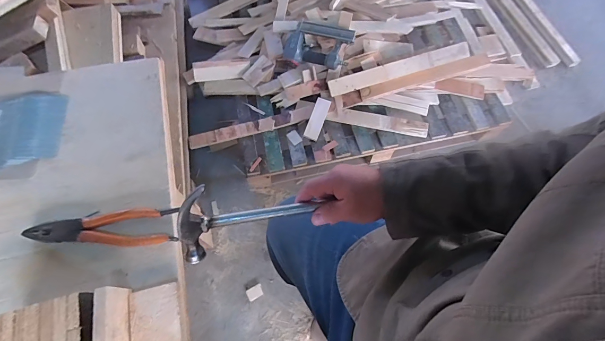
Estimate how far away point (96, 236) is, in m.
0.419
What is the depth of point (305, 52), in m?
1.076
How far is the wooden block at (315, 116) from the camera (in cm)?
109.7
